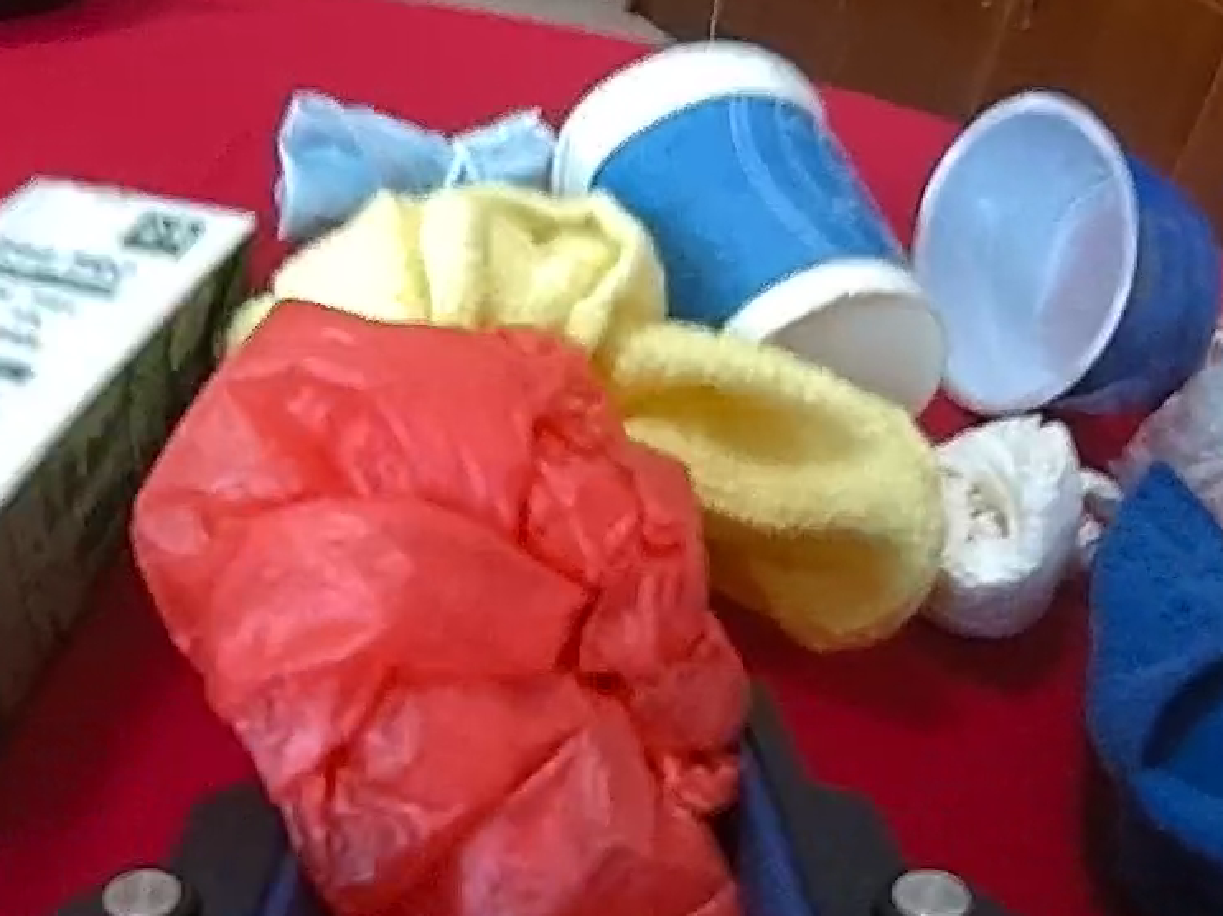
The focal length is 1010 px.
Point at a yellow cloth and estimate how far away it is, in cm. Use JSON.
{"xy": [820, 491], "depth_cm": 15.7}
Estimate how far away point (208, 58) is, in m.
0.36
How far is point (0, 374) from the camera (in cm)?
13.9
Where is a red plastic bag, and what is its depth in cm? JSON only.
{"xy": [416, 559], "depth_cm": 9.1}
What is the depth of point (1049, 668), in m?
0.18
